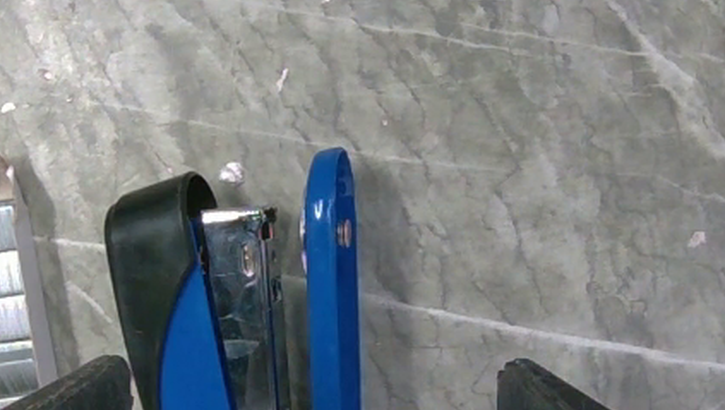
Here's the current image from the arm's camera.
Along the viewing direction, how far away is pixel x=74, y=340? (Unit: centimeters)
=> The depth is 21.6 centimeters.
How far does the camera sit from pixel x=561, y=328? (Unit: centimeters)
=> Close to 21.0 centimeters.
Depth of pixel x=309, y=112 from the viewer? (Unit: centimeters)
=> Maybe 21.2 centimeters.
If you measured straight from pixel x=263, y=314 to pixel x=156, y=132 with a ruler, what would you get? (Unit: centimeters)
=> 6.4 centimeters or so.
